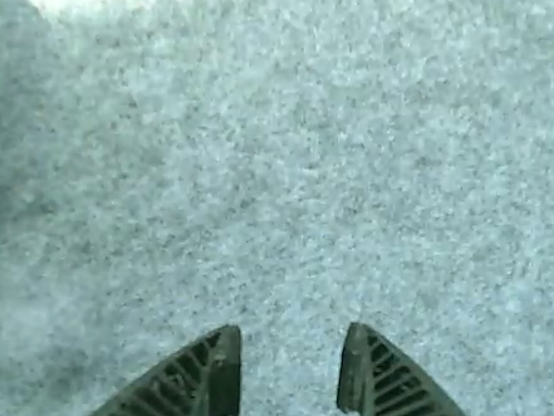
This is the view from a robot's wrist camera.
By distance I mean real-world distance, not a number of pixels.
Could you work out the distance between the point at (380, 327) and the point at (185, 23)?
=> 3.7 in.
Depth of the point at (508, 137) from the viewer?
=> 6.2 in.
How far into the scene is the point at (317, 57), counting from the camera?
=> 6.0 in.
